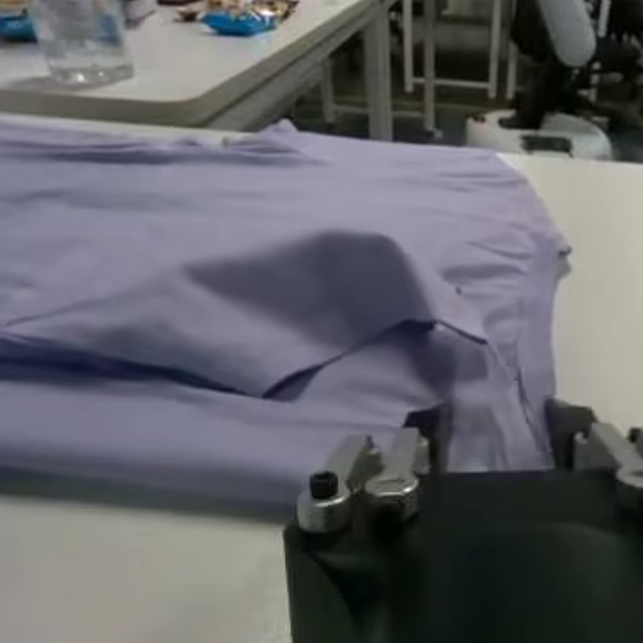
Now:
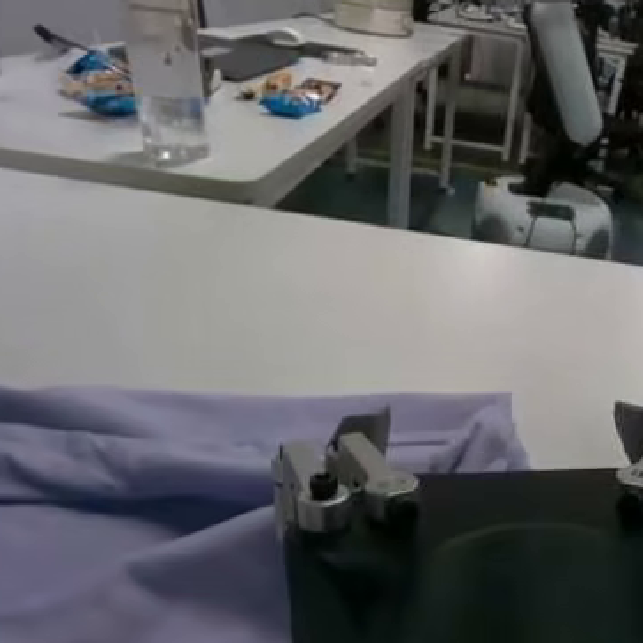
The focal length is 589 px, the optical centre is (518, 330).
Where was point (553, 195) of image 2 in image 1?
[547, 127]
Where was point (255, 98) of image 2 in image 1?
[197, 18]
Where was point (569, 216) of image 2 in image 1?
[566, 148]
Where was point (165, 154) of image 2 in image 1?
[79, 77]
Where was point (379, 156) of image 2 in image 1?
[358, 103]
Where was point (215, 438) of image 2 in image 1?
[109, 427]
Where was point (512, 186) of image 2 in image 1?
[502, 121]
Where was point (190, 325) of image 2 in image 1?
[89, 271]
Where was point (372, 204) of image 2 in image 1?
hidden
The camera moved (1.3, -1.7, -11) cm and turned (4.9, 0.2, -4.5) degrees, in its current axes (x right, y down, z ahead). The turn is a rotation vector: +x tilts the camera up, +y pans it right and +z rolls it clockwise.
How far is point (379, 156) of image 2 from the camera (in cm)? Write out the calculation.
Match in image 1: (358, 103)
Lens distortion: small
With the camera's turn undone = (358, 103) rotated by (-4.9, -0.2, 4.5) degrees = (376, 147)
Disparity in y = 147 - 156 = -9 px, too small to triangulate
Estimated depth: about 338.6 cm
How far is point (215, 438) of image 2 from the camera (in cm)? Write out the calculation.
Match in image 1: (109, 427)
Lens distortion: small
With the camera's turn undone = (109, 427) rotated by (-4.9, -0.2, 4.5) degrees = (91, 446)
Disparity in x = 91 - 215 = -124 px
Pixels from centre = 91 - 518 = -427 px
Depth = (focal length * move right - pixels from centre * move ahead) / disparity = (589 * 1.3 - (-427) * (-11)) / (-124) = (765.7 - 4697) / (-124) = -3931.3 / (-124) = 31.7 cm
